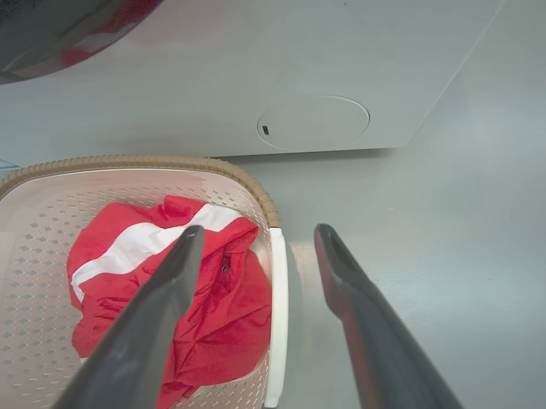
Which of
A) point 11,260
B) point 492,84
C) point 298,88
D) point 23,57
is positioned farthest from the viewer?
point 492,84

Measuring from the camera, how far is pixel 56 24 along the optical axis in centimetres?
14.0

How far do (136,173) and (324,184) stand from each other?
196 mm

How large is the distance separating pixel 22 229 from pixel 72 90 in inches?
6.02

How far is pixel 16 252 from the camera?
0.867 ft

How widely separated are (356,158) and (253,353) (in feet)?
0.77

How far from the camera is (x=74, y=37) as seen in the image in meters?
0.15

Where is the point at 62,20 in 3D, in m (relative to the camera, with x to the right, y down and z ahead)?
(-0.104, -0.091, 0.138)

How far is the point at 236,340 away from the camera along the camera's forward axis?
23.9 cm

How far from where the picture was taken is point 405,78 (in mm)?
203

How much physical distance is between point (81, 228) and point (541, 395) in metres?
0.49

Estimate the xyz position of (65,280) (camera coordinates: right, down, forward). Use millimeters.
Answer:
(-238, 87, 307)

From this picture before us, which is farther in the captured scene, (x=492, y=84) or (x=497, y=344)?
(x=492, y=84)

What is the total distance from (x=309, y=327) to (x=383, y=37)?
0.838 feet

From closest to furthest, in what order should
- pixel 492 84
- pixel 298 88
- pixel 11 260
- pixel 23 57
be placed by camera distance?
1. pixel 23 57
2. pixel 298 88
3. pixel 11 260
4. pixel 492 84

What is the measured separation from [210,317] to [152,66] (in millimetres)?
196

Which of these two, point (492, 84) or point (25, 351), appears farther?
point (492, 84)

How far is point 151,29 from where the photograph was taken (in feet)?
0.56

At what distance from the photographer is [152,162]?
0.22 metres

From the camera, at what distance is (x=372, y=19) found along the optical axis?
0.16 metres

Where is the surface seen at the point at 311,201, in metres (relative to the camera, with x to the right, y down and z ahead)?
(0.044, -0.003, 0.324)

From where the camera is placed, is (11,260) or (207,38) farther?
(11,260)

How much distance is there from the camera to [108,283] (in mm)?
261
